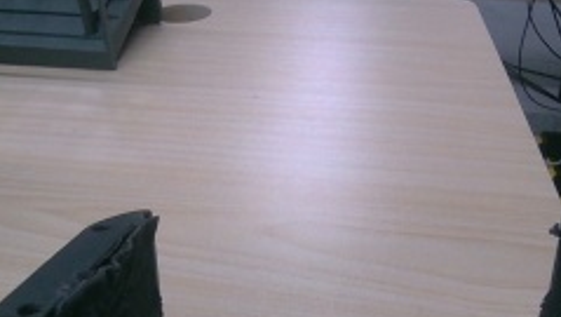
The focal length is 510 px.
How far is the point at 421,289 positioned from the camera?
0.183 metres

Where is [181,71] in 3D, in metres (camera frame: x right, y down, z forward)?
(-0.065, -0.057, 0.349)

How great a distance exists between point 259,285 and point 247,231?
0.101 ft

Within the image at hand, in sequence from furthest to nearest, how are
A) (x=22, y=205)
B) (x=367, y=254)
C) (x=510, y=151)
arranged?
(x=510, y=151), (x=22, y=205), (x=367, y=254)

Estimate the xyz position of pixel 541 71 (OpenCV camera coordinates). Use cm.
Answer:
(84.1, -28.0, 162.6)

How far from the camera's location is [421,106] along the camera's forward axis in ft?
0.996

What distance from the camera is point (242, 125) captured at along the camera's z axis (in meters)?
0.286

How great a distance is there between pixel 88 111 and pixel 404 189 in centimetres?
18.5

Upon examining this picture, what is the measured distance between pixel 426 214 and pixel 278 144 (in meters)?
0.088

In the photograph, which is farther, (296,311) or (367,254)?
(367,254)

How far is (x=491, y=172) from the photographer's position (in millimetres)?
246

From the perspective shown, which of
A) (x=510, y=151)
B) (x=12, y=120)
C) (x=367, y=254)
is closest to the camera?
(x=367, y=254)

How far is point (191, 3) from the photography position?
0.474 m

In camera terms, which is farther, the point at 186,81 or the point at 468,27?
the point at 468,27

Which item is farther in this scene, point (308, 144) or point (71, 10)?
point (71, 10)

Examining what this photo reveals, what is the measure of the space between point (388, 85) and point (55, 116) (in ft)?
0.657

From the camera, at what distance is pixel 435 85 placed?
1.074 ft

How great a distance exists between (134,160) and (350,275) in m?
0.128

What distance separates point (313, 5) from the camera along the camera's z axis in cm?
46.6

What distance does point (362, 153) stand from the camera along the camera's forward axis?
10.26 inches

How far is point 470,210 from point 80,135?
203 millimetres

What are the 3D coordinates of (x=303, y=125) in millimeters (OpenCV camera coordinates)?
(13, -18, 286)

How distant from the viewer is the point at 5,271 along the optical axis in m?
0.195
